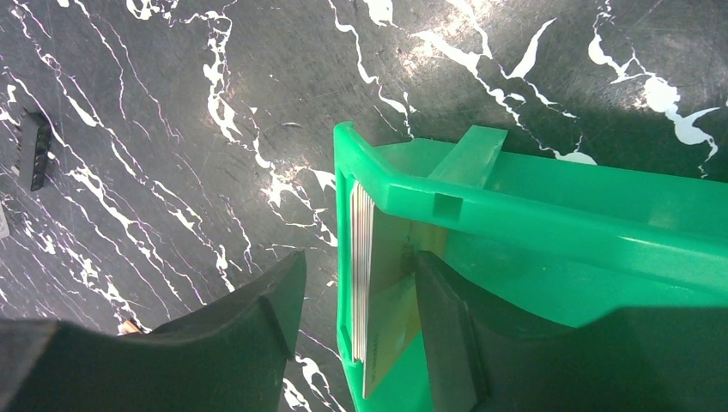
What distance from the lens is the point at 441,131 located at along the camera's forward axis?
16.3 centimetres

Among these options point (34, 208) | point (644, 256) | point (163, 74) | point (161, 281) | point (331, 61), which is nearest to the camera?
point (644, 256)

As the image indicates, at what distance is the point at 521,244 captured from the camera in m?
0.09

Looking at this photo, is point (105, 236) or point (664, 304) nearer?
point (664, 304)

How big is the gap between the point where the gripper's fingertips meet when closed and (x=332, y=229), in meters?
0.06

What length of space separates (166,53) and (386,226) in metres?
0.17

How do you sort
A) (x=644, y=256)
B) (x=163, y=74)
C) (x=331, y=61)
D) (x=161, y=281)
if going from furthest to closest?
(x=161, y=281) → (x=163, y=74) → (x=331, y=61) → (x=644, y=256)

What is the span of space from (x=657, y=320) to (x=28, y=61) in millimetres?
356

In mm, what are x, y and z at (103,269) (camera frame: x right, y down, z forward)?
(-236, 53, 332)

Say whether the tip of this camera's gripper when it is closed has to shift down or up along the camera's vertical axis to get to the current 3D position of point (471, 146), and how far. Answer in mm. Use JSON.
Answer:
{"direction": "up", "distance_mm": 41}

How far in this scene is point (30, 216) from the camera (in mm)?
347

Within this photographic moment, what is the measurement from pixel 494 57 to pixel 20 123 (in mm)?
351

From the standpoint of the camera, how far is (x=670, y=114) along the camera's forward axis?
12.8 centimetres

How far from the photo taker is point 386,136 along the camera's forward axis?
0.570 ft

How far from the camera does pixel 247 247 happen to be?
0.799ft

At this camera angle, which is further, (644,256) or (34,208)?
(34,208)

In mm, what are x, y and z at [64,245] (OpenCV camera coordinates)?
(-279, 33, 343)

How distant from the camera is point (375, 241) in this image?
122 millimetres

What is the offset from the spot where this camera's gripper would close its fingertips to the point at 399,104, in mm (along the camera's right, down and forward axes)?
(17, -66, 16)

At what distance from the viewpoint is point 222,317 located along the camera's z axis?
3.20 inches

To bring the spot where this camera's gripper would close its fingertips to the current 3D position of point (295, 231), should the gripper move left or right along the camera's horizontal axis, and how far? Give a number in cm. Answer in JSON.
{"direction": "left", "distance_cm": 3.9}

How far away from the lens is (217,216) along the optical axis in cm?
24.3

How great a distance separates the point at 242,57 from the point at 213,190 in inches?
3.45

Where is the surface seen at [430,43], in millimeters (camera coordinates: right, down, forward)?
(27, -67, 150)

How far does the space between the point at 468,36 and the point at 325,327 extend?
7.44 inches

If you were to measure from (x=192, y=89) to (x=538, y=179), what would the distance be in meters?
0.18
